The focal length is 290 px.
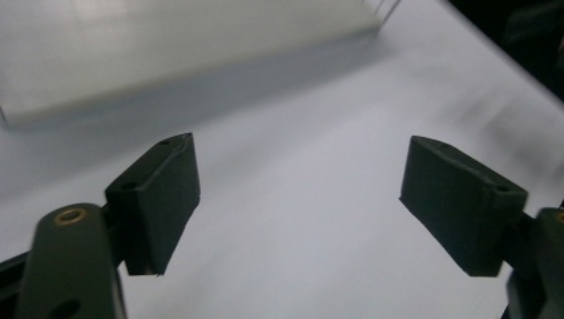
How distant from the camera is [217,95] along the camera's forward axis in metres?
0.243

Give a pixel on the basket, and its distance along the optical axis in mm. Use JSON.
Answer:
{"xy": [166, 53], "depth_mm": 228}

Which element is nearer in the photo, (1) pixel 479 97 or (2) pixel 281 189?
(2) pixel 281 189

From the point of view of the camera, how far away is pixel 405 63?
36.5 cm

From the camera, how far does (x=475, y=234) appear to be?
0.077 meters

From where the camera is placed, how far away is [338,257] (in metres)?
0.205

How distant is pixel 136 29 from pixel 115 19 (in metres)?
0.018

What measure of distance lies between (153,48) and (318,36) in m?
0.169

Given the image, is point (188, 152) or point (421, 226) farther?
point (421, 226)

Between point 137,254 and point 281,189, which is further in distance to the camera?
point 281,189

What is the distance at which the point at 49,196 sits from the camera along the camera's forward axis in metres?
0.165

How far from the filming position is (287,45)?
0.939ft

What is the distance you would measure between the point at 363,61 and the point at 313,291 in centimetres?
26.2

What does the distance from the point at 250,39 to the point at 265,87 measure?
0.158ft

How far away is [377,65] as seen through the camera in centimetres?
34.3

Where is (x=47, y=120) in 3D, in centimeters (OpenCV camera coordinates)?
(-15.2, -2.6, 18.5)

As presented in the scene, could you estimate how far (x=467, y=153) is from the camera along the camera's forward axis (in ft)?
1.032

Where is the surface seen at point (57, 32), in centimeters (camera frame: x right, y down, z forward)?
(-16.0, -9.1, 20.5)
